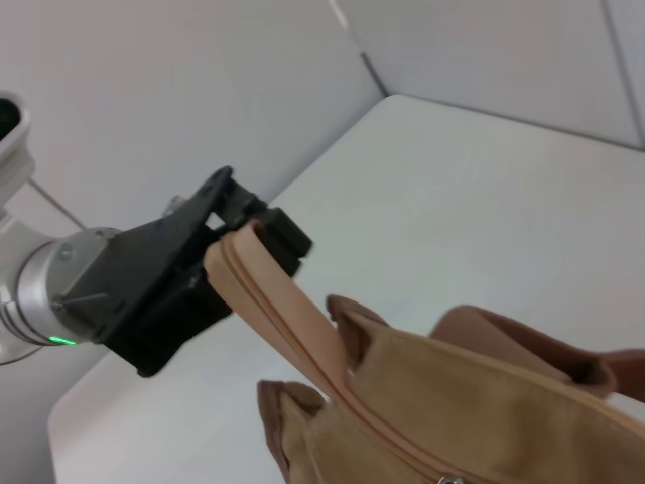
> Tell me the distance from the viewpoint to the white bench @ 473,201. Use inches. No need to be exact. Digits only.
23
> How much further from the lens than the surface at 521,170 is the grey wall @ 151,92 in inches? No need to be exact. Digits only.
6
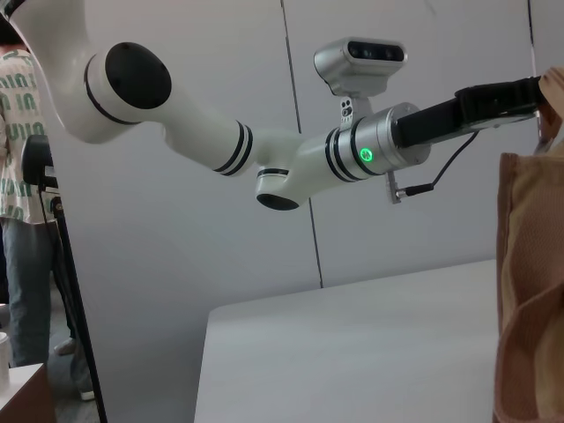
> Tell me the distance from the viewpoint to the surface at 202,284. Use inches. No need to be exact. Digits only.
36
> How much further from the lens than the surface at 448,391 is the surface at 391,236 in inches? No need to be exact. Digits only.
16
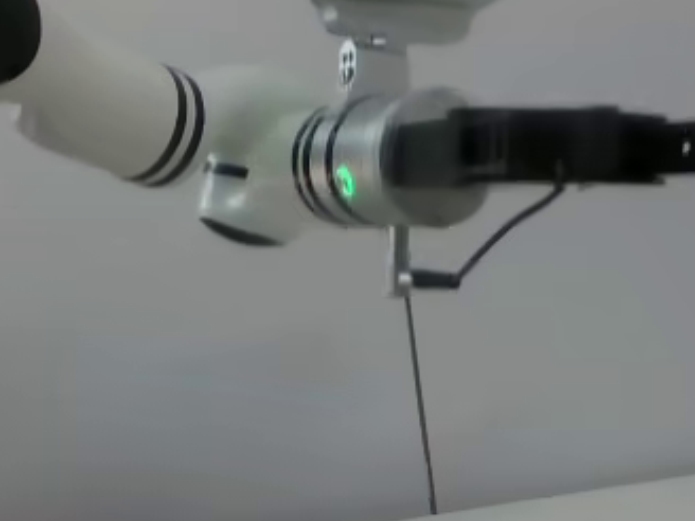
> Tell me the distance from the viewpoint to the surface at 679,291. Use inches. No need to be exact. Digits only.
36
